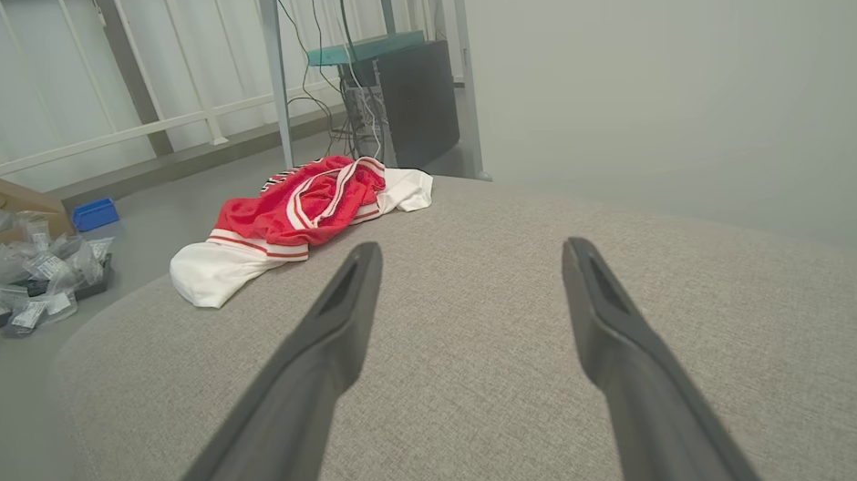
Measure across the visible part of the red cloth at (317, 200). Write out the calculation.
Actual size ≈ 17.7 cm
Endpoints: (240, 243), (382, 165)
Size in the image = √((382 - 240)² + (243 - 165)²) = 162 px
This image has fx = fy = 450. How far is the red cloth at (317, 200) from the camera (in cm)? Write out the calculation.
Distance from the camera = focal length · actual size / size in the image = 450 · 17.7 / 162 = 49.2 cm
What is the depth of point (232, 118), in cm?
238.1
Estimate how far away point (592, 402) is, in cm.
24.4
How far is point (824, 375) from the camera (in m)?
0.237
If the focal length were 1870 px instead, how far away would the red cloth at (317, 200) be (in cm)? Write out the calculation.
Distance from the camera = focal length · actual size / size in the image = 1870 · 17.7 / 162 = 204.3 cm
